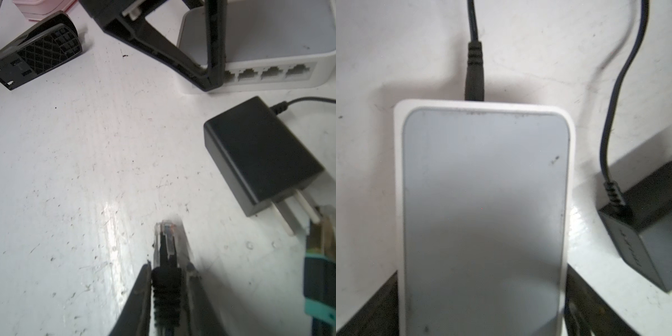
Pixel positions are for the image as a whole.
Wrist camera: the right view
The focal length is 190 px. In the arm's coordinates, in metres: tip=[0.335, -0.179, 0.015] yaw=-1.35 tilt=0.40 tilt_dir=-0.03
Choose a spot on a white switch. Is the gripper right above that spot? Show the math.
White switch: pixel (483, 218)
Where the gripper would land: (481, 272)
Offset right in the image: about -0.002 m
Offset up in the image: about 0.033 m
Image right, in the arm's axes = (cos(yaw), sin(yaw)) = (cos(-1.35), sin(-1.35)) = (0.219, -0.976)
Image up, in the arm's axes = (-sin(yaw), cos(yaw)) = (0.976, 0.219)
Move = offset right * image right + offset up * image up = -0.002 * (0.219, -0.976) + 0.033 * (0.976, 0.219) = (0.032, 0.009) m
New position = tip + move = (0.335, -0.179) + (0.032, 0.009) = (0.367, -0.170) m
Length of the move = sqrt(0.032^2 + 0.009^2) = 0.033 m
Lined up (within 0.02 m)? 0.033 >= 0.02, so no
